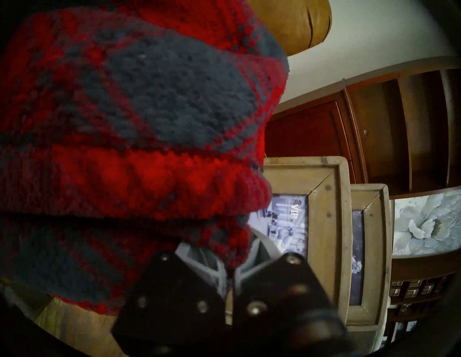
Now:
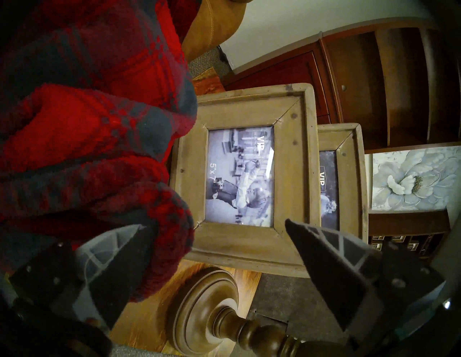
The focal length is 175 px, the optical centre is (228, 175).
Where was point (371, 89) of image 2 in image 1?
[393, 134]
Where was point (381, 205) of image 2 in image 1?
[401, 250]
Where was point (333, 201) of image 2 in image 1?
[358, 262]
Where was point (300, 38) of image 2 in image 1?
[323, 85]
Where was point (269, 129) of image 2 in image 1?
[303, 198]
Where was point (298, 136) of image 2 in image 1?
[332, 209]
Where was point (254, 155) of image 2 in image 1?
[287, 223]
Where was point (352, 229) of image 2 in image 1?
[375, 290]
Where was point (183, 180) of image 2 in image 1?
hidden
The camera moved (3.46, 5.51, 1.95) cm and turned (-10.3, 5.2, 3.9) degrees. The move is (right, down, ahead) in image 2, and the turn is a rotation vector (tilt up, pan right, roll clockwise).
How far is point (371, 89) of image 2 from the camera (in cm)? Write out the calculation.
Same point in image 1: (393, 134)
Lens distortion: too large to triangulate
Estimated depth: about 112.6 cm
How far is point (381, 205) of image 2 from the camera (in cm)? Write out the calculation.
Same point in image 1: (401, 250)
Lens distortion: too large to triangulate
Estimated depth: about 183.2 cm
